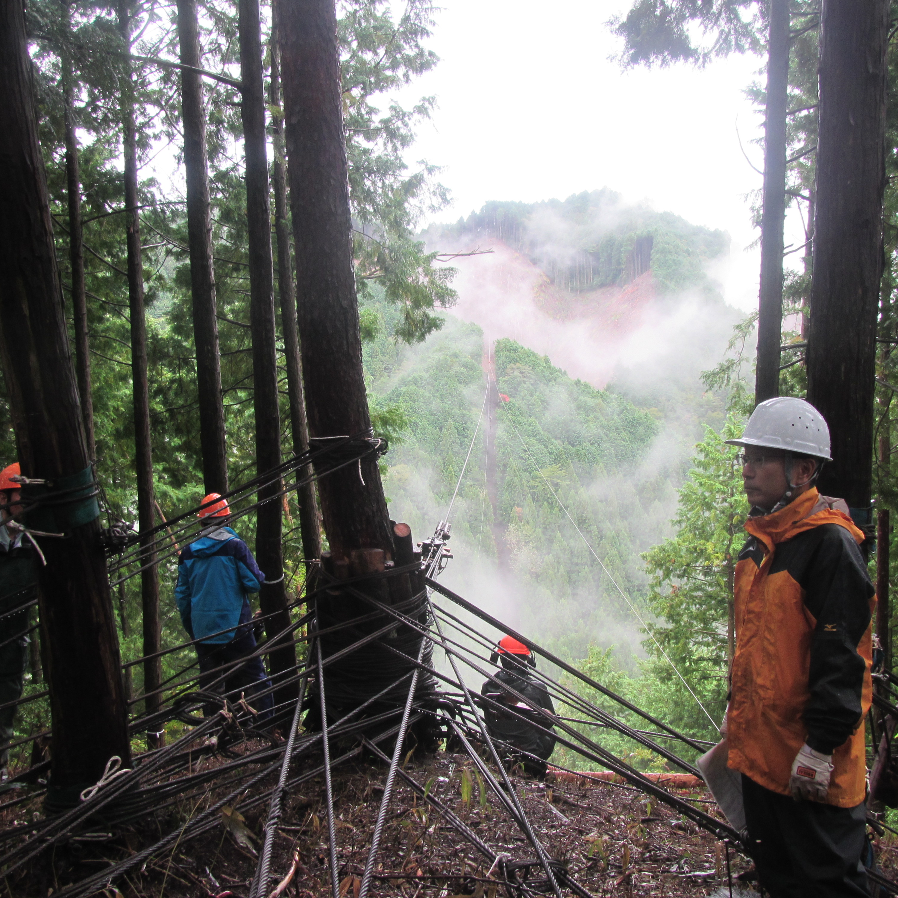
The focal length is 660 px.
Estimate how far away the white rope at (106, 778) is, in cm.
255.3
